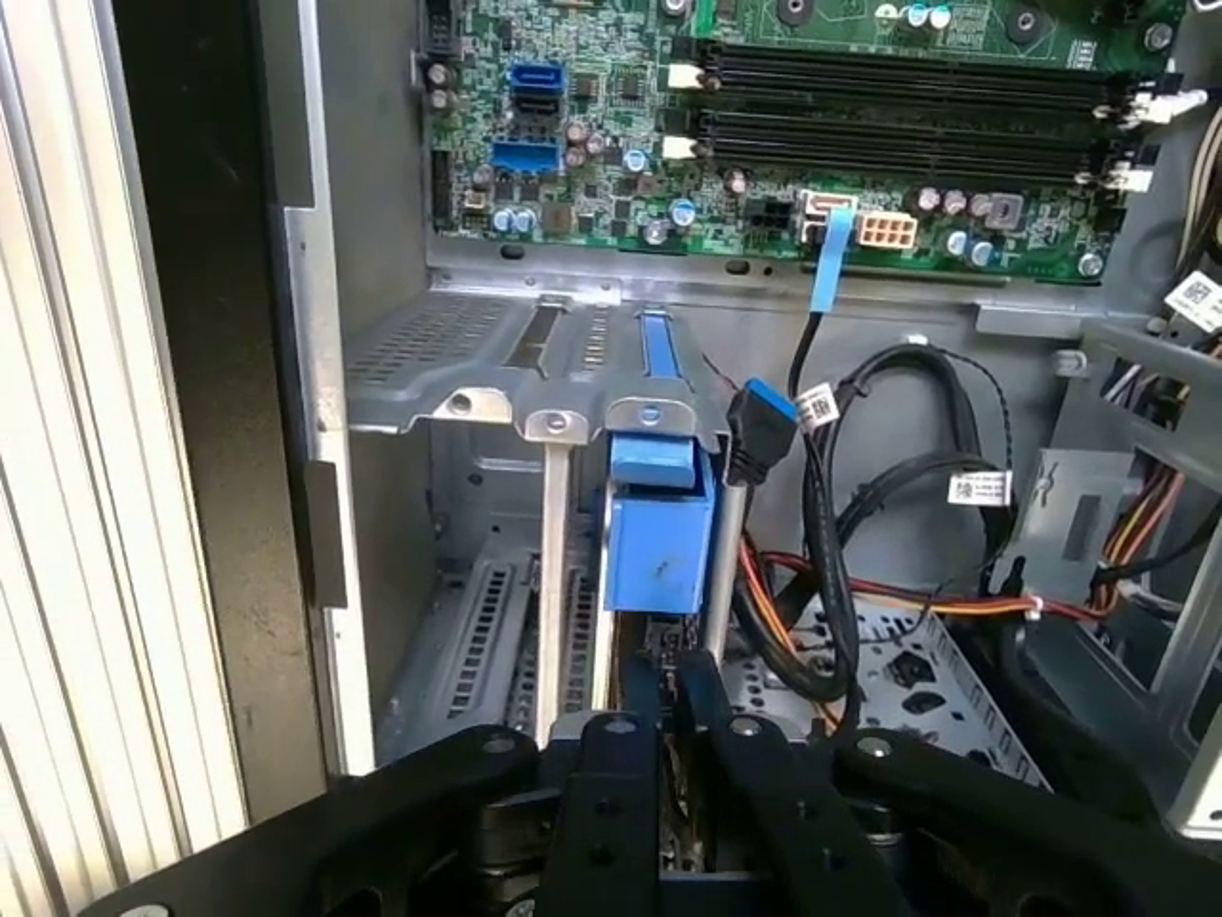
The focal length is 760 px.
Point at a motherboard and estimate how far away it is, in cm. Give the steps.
Pixel: (978, 132)
Opposite edges: (428, 141), (1150, 141)
Size in the image = 1150 - 428 = 722 px
Real size ≈ 24.5 cm
Depth = focal length * real size / size in the image = 760 * 24.5 / 722 = 25.8 cm
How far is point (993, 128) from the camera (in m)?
0.253
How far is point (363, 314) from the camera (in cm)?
21.2
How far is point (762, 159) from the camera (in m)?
0.258
